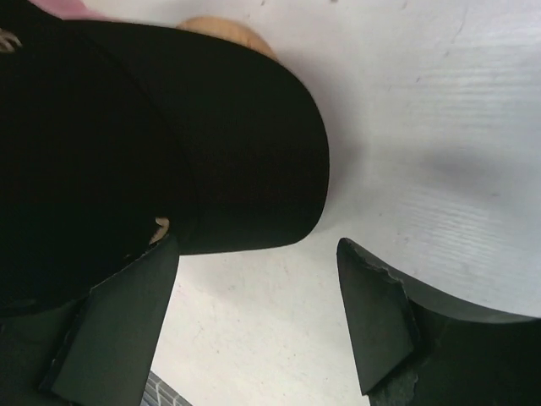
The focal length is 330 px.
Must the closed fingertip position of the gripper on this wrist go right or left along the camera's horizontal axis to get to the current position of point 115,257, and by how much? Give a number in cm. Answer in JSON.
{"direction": "left", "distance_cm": 6.6}

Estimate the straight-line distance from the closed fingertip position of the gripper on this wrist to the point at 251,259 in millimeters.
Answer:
166

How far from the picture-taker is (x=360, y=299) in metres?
0.112

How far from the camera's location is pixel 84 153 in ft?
0.448

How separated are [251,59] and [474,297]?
0.625ft

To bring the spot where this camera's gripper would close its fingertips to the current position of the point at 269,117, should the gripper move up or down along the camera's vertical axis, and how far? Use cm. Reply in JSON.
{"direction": "up", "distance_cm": 6.6}

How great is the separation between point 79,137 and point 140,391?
10.0 centimetres

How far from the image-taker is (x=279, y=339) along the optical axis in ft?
1.049

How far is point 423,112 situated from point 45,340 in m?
0.200

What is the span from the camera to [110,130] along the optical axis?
0.140 meters

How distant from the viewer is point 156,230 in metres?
0.162

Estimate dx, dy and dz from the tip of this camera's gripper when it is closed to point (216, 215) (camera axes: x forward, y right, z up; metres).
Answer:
(0.032, -0.023, 0.013)

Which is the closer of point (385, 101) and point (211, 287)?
point (385, 101)

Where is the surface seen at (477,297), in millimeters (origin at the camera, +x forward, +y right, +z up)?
(199, 125, -54)

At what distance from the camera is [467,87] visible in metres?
0.173

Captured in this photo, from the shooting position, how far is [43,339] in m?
0.062

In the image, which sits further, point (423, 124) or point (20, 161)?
point (423, 124)

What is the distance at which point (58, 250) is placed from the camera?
0.141m

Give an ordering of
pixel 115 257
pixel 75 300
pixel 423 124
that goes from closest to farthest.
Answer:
pixel 75 300, pixel 115 257, pixel 423 124

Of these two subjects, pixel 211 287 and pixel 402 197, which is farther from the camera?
pixel 211 287

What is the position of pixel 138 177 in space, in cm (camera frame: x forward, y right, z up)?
(15.1, -6.1, 1.4)

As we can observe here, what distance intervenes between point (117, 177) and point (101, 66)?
0.046 m

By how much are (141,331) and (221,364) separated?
325 mm

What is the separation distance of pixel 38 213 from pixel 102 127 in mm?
44

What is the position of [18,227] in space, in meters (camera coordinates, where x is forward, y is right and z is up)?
(0.131, -0.101, -0.008)

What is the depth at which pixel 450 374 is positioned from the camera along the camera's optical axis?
0.060m

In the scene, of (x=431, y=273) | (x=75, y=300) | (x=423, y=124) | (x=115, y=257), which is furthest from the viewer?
(x=431, y=273)
